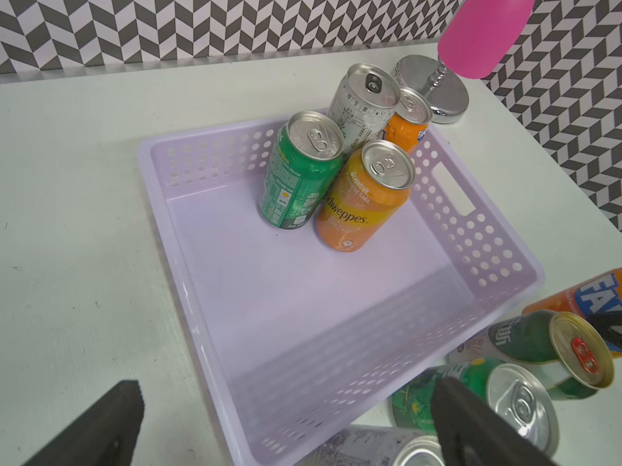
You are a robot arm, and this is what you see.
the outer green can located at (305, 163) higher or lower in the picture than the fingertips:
higher
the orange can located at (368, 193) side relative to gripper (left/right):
right
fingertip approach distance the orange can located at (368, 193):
19.0 cm
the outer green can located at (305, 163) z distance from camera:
26.8 cm
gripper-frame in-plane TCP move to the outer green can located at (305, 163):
right: 2.9 cm; up: 0.4 cm
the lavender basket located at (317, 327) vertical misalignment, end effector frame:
down: 15.0 cm
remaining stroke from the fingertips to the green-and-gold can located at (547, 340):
11.1 cm
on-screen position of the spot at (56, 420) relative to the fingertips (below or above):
below
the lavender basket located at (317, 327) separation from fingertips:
23.0 cm
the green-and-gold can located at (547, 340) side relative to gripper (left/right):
right
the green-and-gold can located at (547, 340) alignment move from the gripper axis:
right: 21.6 cm; down: 10.4 cm
